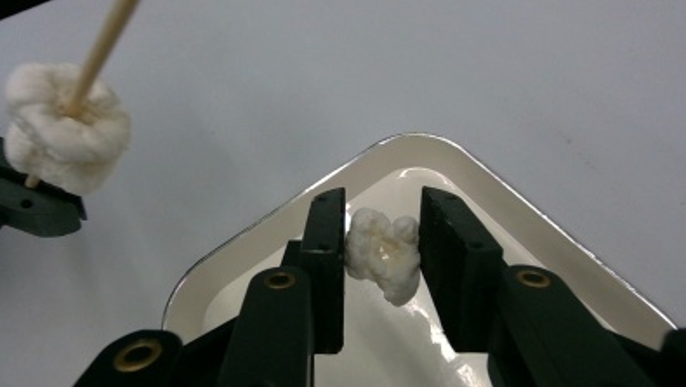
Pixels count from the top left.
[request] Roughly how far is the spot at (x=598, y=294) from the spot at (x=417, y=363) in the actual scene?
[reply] 7.2 cm
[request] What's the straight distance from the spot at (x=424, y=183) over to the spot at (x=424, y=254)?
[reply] 9.5 cm
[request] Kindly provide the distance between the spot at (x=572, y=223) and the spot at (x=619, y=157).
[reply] 4.6 cm
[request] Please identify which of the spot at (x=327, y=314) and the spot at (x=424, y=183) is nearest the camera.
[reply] the spot at (x=327, y=314)
